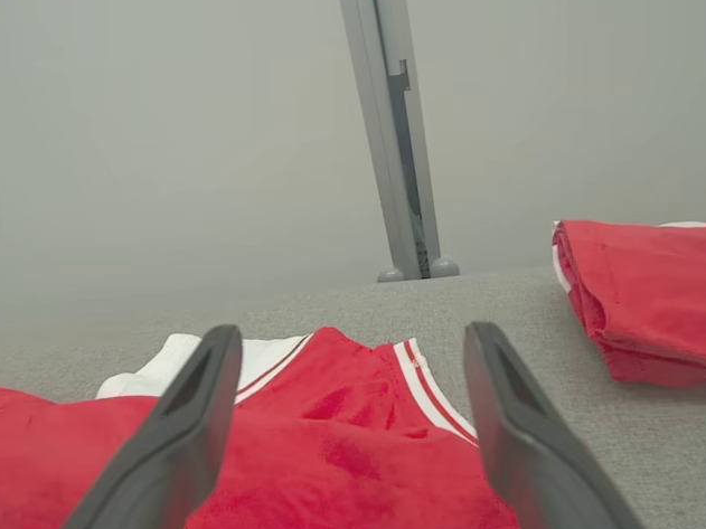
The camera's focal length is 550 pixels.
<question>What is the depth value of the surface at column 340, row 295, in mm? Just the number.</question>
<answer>462</answer>
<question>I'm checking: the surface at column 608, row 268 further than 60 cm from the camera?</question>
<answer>No.</answer>
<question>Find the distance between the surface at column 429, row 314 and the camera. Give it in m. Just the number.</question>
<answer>0.400</answer>
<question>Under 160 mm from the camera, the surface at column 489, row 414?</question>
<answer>Yes.</answer>
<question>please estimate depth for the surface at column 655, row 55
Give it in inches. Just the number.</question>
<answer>24.1</answer>
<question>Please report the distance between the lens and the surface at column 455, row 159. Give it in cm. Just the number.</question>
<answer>70.7</answer>
